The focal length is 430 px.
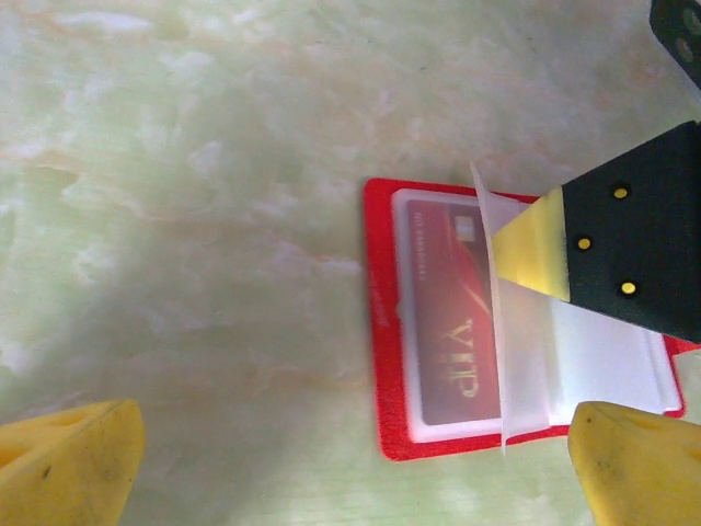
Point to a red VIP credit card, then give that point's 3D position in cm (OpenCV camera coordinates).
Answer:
(449,330), at (3.8, 2.6, 16.6)

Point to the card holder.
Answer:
[386,330]

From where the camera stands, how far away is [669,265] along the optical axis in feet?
0.38

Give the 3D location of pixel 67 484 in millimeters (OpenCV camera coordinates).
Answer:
(-49, 38, 73)

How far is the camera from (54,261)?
132 mm

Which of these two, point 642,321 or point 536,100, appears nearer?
point 642,321

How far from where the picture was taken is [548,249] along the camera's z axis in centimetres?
13.4

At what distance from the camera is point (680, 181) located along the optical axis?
0.12 m

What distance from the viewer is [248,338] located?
0.15 m

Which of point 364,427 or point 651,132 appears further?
point 651,132

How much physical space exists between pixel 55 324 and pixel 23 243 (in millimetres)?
27

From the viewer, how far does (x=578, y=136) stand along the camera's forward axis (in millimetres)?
232

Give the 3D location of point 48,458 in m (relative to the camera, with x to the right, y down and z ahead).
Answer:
(-0.048, 0.031, 0.068)

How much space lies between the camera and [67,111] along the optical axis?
144mm

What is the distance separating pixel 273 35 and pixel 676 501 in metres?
0.19

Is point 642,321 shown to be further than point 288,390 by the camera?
No

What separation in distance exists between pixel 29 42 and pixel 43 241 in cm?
7.1

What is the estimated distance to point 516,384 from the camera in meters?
0.17

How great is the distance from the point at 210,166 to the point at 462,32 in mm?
151
